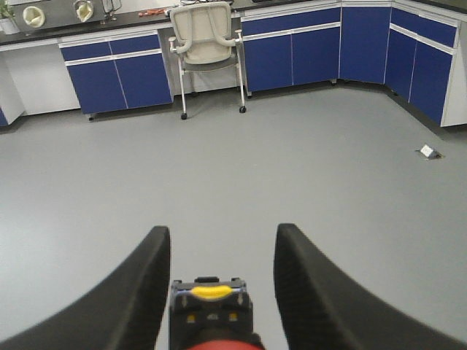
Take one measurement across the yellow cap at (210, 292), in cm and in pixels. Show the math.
Physical size ≈ 1.5 cm
Edges: (192, 293), (231, 291)
Size in pixels = √((231 − 192)² + (293 − 291)²) = 39 px
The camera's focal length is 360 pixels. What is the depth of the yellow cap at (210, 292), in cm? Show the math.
Depth = focal length × physical size / size in pixels = 360 × 1.5 / 39 = 13.8 cm
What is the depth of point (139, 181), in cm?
219.7
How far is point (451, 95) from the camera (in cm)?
206.0
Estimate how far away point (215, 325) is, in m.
0.118
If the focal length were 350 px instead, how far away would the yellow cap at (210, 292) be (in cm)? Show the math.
Depth = focal length × physical size / size in pixels = 350 × 1.5 / 39 = 13.5 cm
